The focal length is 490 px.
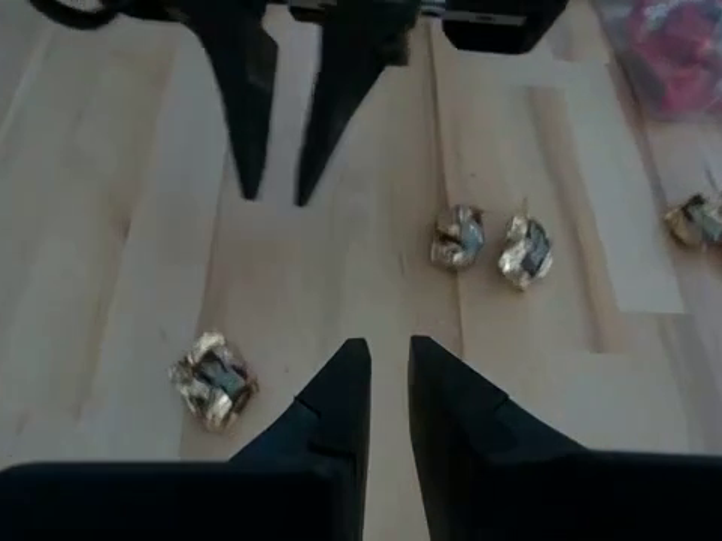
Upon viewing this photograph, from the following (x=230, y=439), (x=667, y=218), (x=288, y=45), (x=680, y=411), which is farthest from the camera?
(x=288, y=45)

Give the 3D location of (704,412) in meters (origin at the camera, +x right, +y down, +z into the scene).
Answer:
(0.178, 0.074, 0.263)

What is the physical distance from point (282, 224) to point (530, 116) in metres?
0.194

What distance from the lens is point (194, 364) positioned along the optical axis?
0.743ft

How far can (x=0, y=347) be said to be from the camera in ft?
0.738

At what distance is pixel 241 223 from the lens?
27.6 cm

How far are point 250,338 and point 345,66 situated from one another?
0.138 meters

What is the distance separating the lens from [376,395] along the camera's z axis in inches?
9.53

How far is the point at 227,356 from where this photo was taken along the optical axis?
232 millimetres

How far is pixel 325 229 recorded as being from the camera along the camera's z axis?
11.10 inches

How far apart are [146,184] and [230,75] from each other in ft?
0.406

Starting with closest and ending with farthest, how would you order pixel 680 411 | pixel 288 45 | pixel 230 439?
1. pixel 230 439
2. pixel 680 411
3. pixel 288 45

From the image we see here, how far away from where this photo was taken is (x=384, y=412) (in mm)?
239

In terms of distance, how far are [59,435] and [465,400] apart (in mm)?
213

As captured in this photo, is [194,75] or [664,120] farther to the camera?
[664,120]

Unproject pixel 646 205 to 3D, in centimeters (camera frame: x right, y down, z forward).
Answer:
(18.2, -4.2, 32.4)

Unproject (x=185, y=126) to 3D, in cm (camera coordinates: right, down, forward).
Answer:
(-11.1, -9.1, 30.2)

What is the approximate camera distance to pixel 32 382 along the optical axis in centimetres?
22.0

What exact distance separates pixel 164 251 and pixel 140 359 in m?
0.061

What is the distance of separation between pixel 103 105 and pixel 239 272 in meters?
0.151

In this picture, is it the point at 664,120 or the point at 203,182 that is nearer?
the point at 203,182

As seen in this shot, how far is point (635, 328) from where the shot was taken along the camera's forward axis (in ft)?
0.922
